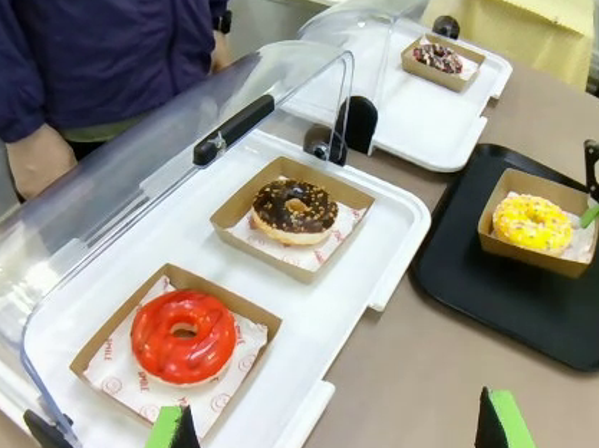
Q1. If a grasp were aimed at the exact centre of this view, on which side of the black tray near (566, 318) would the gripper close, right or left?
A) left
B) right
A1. A) left

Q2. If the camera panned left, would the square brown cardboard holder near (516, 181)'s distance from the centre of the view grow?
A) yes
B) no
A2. A) yes

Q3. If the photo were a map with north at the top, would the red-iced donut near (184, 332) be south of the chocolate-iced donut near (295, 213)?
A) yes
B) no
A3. A) yes

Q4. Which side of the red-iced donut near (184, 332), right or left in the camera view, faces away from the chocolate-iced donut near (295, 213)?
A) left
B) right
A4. A) left

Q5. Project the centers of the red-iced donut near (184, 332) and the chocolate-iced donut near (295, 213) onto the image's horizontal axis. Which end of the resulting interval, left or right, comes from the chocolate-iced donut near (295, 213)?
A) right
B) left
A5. A) right

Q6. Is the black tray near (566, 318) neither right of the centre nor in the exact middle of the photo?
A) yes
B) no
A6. B) no

